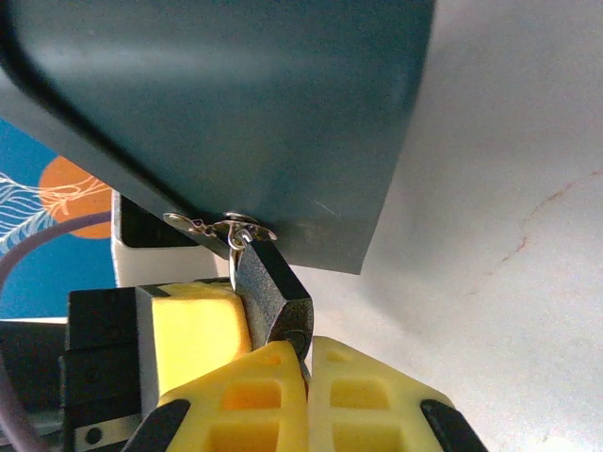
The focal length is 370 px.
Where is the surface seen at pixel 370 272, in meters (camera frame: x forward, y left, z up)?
(0.234, -0.046, -0.030)

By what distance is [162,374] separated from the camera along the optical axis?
110mm

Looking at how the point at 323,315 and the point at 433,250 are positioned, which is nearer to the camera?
the point at 433,250

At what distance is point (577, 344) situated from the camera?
0.117 metres

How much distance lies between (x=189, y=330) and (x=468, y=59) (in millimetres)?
163

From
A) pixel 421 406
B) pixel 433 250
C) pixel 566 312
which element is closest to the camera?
pixel 421 406

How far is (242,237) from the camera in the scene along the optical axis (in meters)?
0.118

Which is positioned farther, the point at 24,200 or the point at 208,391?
the point at 24,200

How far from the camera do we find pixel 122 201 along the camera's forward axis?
16.5 centimetres

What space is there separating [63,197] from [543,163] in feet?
2.268

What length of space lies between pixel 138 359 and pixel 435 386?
0.136 m

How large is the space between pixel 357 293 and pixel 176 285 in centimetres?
13.8

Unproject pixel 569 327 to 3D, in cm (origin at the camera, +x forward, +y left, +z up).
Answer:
(11.9, -8.8, -3.4)

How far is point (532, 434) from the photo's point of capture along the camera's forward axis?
0.129 metres

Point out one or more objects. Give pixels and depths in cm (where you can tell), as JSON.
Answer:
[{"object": "painted tin", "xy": [236, 104]}, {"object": "padlock", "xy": [268, 295], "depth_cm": 9.8}]

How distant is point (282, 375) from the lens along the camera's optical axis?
0.072m

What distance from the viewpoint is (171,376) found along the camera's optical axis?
109 mm

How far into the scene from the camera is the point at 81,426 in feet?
0.473
